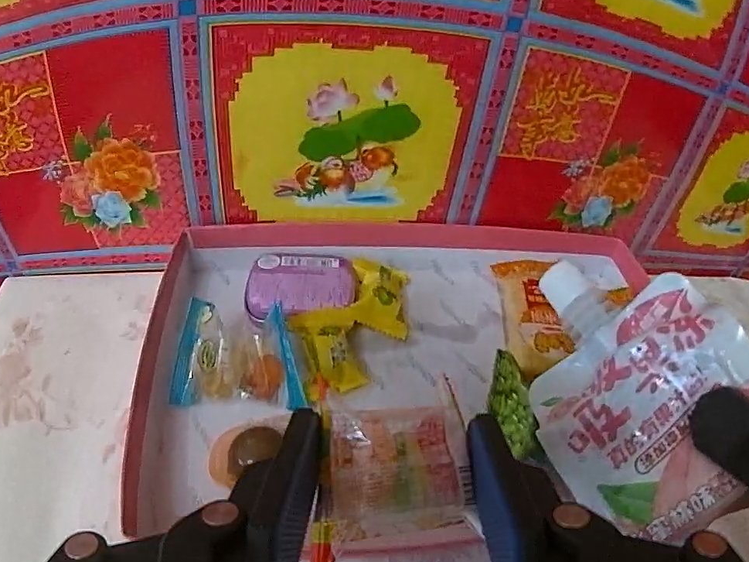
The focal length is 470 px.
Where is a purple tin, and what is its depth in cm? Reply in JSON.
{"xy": [300, 281], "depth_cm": 24.7}
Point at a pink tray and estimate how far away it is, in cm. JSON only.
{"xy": [162, 470], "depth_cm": 18.0}
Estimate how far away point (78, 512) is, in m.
0.160
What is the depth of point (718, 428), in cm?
9.8
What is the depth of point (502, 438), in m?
0.106
